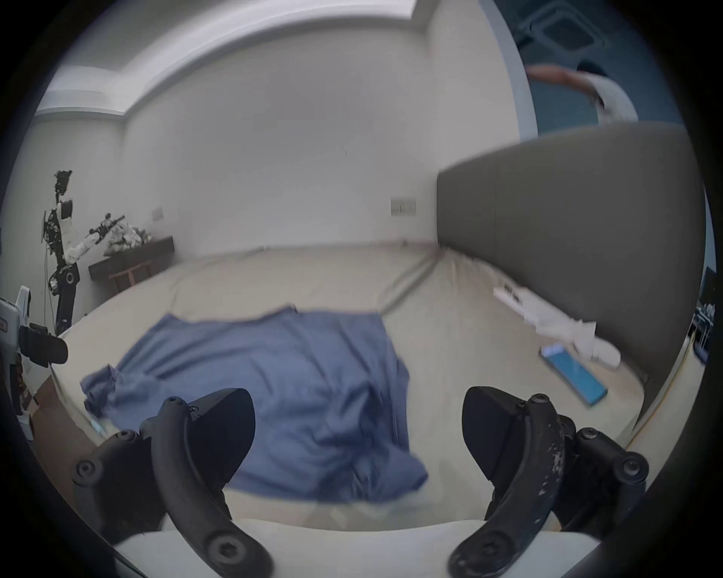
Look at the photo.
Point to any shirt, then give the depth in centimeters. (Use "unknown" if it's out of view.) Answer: (280,384), 29.3 centimeters
